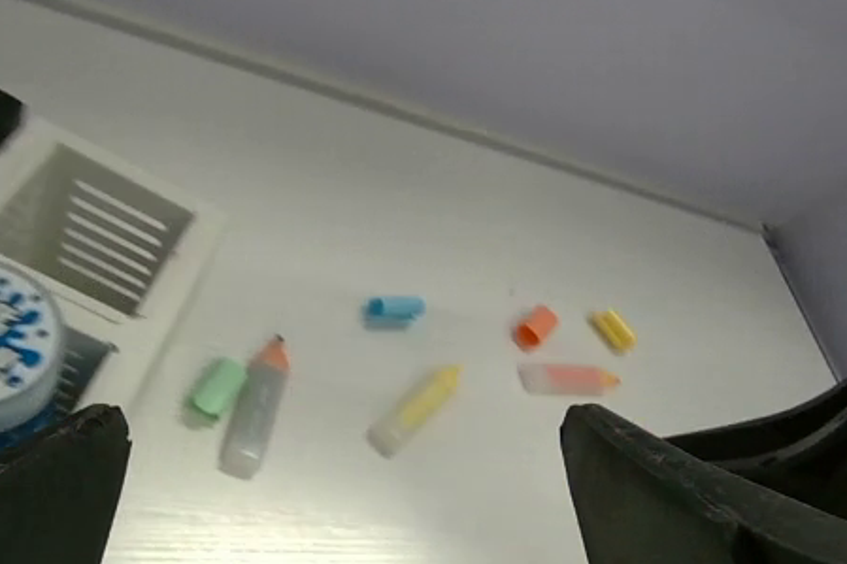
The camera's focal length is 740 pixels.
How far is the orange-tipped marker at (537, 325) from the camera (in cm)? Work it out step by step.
Physical size ~ 4.3 cm
Opposite edges: (518, 345), (552, 311)
Apparent size = sqrt((552 - 518)**2 + (345 - 311)**2) = 48 px
Depth = focal length * physical size / apparent size = 740 * 4.3 / 48 = 66.3 cm
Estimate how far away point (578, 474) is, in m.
0.142
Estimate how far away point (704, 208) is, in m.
0.918
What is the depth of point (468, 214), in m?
0.691
